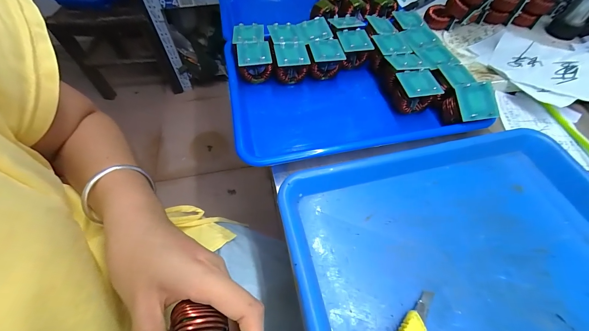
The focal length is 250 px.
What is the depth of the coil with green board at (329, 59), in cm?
37.4
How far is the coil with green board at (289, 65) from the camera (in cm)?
36.8
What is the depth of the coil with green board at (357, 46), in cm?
38.4
